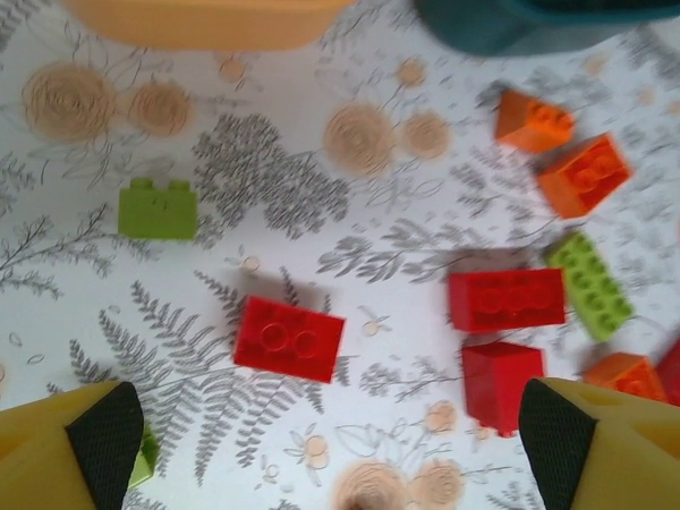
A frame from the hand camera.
Query: In the camera's frame, what displacement brings the red lego at pixel (283, 339) to where the green lego at pixel (603, 308) is? Give left/right, up/down and forward/back. In cm, please.
Result: Right: 19.0 centimetres, up: 0.4 centimetres, forward: 6.2 centimetres.
Query: To widen the gripper's gap from the orange brick at pixel (575, 184), is a move to the left or to the right needed?
Result: Left.
Query: To be horizontally centred in the wrist-camera photo, does the orange lego at pixel (535, 125) need to move right or left?
Result: Left.
Query: gripper goes 30 centimetres forward, fingertips short of the orange lego at pixel (535, 125)?
Result: No.
Query: In the image, which vertical direction moves the gripper toward the orange lego at pixel (535, 125)?
Result: Up.
